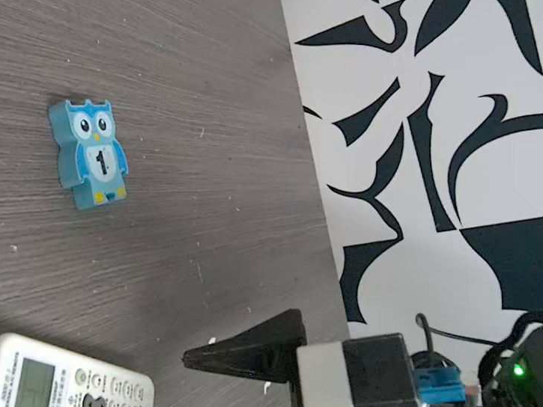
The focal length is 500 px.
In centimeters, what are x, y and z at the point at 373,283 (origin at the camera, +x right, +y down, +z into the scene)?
(14.1, 11.2, 85.2)

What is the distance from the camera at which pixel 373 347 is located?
0.790 ft

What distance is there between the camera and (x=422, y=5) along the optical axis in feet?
2.692

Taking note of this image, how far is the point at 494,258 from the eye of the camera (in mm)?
795

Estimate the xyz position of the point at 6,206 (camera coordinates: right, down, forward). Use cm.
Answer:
(-15.6, 0.2, 27.0)

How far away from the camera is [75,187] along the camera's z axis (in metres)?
0.321

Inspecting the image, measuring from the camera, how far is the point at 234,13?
2.131ft

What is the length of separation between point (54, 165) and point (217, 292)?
0.216 metres

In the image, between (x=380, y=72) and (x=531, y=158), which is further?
(x=380, y=72)

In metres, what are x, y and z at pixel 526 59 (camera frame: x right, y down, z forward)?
(0.314, -0.178, 0.778)

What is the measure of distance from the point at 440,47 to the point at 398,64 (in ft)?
0.182

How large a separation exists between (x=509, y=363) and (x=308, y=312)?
398 mm

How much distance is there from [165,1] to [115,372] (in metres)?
0.344

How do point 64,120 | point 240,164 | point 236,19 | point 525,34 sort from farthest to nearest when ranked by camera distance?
point 525,34 → point 236,19 → point 240,164 → point 64,120

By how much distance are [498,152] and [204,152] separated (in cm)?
45.3

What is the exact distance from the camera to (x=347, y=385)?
9.22 inches

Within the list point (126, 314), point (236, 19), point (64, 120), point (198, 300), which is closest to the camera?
point (64, 120)

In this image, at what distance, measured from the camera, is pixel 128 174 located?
1.268 ft

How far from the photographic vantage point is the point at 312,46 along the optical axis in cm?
87.8

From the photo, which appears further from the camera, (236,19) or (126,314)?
(236,19)

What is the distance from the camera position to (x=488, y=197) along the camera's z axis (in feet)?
2.613

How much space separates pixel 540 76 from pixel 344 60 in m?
0.247

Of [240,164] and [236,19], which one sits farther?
[236,19]
